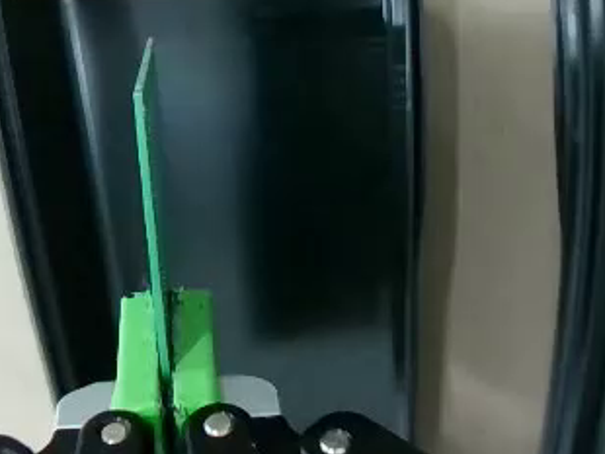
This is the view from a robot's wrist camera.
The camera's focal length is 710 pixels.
Of the point at [116, 306] and the point at [322, 297], the shallower in depth is the point at [322, 297].
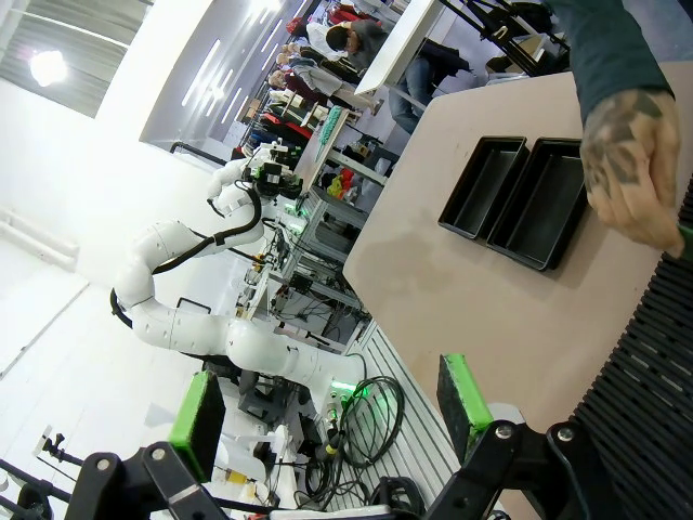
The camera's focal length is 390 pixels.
Of the point at [279, 223] and the point at [413, 420], the shallower in depth is the point at [413, 420].
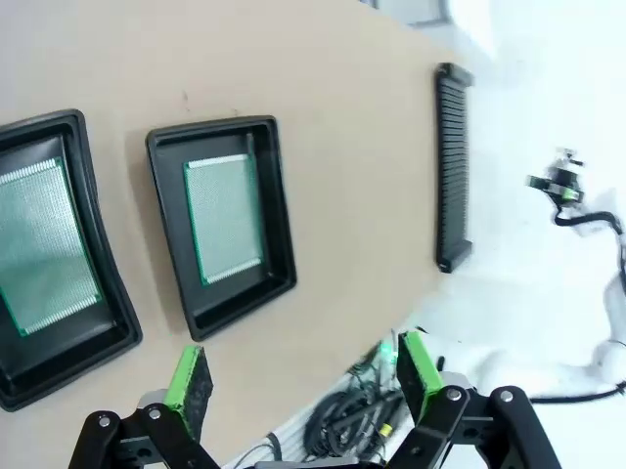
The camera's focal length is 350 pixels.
Of the point at [380, 363] and the point at [476, 51], the shallower in depth is the point at [380, 363].
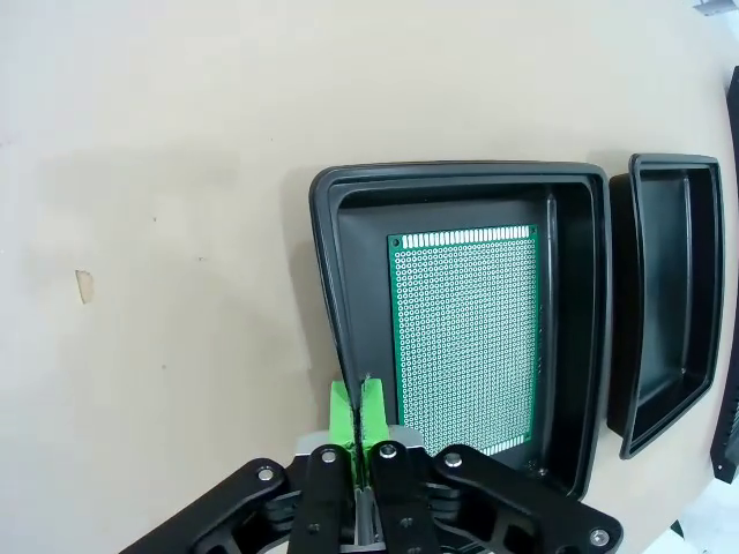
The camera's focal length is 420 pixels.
Of the point at [408, 40] and the point at [554, 109], the shallower in depth is the point at [408, 40].
